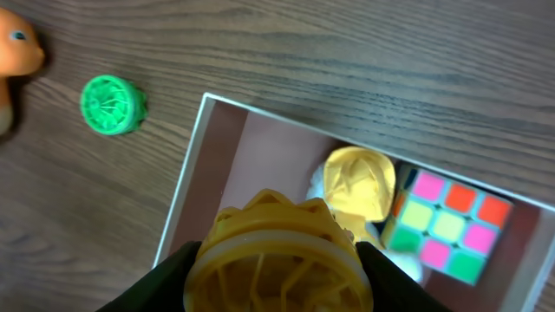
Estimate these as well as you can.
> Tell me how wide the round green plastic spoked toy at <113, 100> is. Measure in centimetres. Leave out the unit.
5.4
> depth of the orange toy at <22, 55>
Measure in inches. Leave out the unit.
9.6
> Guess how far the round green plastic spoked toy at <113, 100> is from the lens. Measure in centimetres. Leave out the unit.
24.1
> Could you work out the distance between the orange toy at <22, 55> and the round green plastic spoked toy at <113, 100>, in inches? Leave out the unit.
3.6
